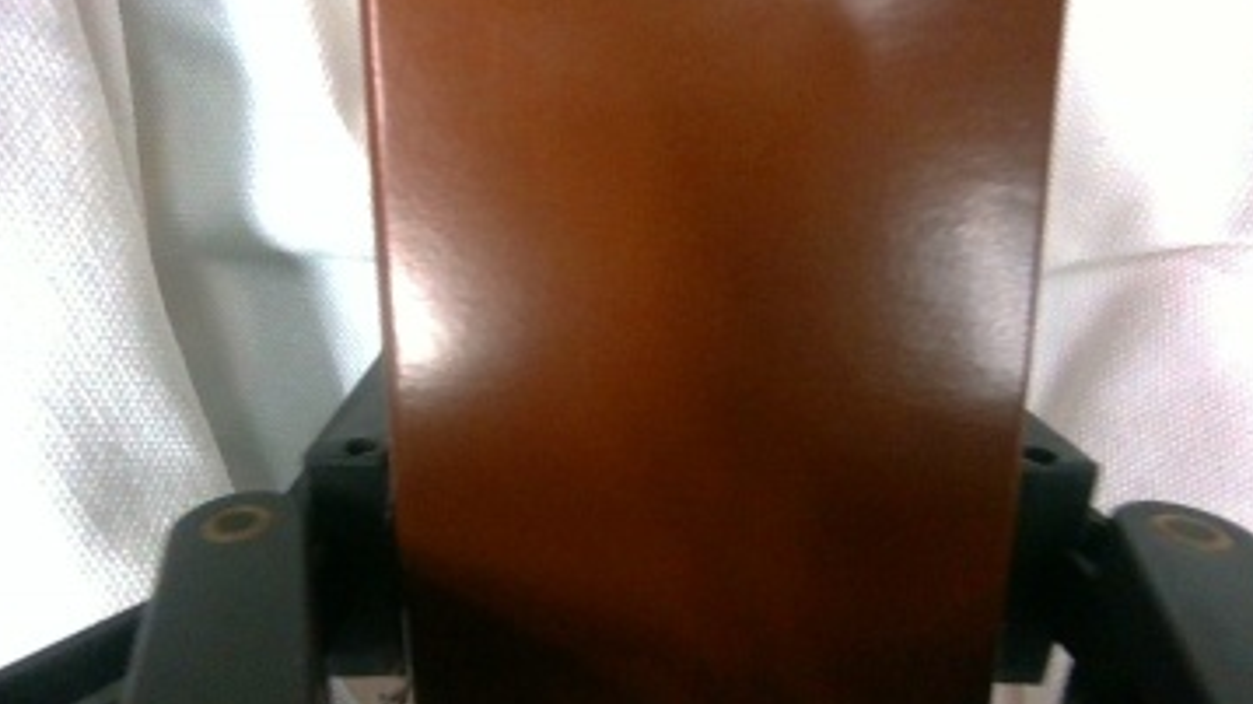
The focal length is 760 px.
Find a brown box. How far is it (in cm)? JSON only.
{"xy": [708, 352], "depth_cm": 6.6}
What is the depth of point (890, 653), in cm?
7.0
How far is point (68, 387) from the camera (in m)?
0.089
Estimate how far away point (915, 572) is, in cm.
6.9
